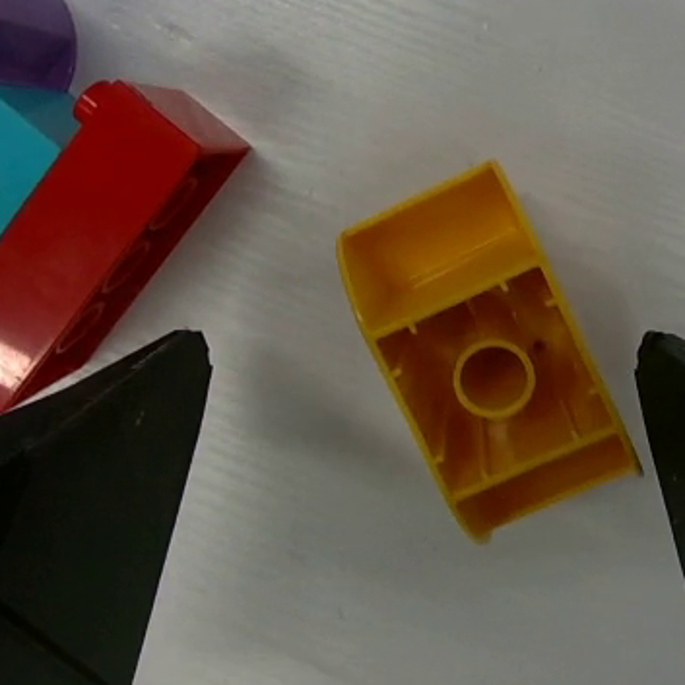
If the arm picks up objects in order from the right of the image to the left, which does it grab first, the upside-down yellow brick at (482, 352) or the red brick at (86, 245)?
the upside-down yellow brick
If a laser pointer's dot moved from the upside-down yellow brick at (482, 352) to the red brick at (86, 245) on a screen displaying this picture, would it travel left or right?
left
If the photo is rotated 90 degrees clockwise, which ends up farther right: the upside-down yellow brick at (482, 352) or the red brick at (86, 245)?
the red brick
In OpenGL-style texture coordinates with v = 0 at the bottom of the image, which has the greater v, the upside-down yellow brick at (482, 352) or the red brick at (86, 245)?
the red brick
